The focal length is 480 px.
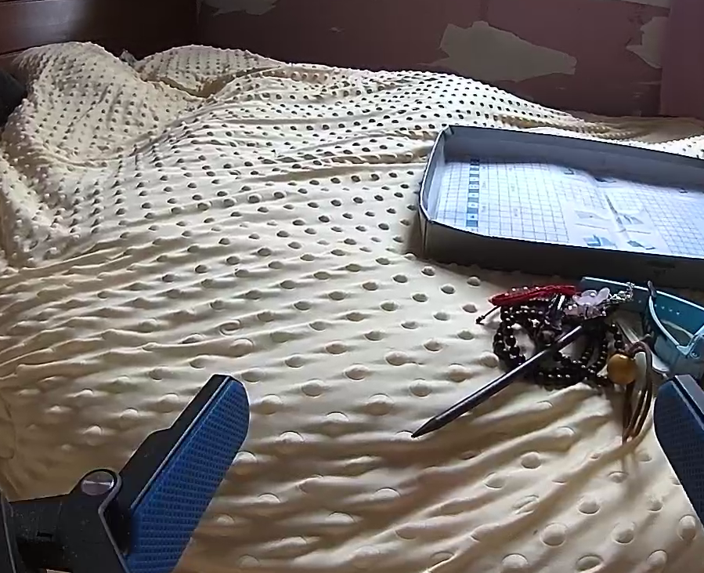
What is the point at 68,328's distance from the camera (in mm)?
248

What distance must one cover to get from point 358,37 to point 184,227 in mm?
1158

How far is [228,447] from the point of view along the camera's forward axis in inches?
4.24

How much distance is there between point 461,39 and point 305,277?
113.7cm

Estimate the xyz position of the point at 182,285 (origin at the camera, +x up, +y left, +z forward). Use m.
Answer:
(-0.001, 0.106, 0.286)

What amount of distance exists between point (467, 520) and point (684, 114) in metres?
1.210

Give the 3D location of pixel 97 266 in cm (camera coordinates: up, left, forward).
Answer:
(0.9, 17.7, 29.9)

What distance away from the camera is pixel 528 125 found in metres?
0.735

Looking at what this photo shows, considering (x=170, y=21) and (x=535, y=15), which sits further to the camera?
(x=170, y=21)

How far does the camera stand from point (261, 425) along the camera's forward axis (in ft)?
0.683

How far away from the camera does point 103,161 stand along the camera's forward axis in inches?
19.46

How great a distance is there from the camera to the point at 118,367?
230 mm

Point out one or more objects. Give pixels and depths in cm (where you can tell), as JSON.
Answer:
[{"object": "red cord", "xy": [535, 294]}, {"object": "yellow dotted bedspread", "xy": [210, 216], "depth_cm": 35.3}, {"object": "dark hair stick", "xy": [495, 384], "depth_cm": 22.5}, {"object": "blue watch", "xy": [684, 334]}, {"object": "shallow grey tray", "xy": [609, 263], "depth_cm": 30.7}]

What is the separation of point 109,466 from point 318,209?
260mm

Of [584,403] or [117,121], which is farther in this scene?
[117,121]

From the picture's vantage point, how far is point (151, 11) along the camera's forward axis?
1.182 m

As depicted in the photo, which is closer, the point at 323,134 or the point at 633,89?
the point at 323,134

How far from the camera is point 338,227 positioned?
368 millimetres
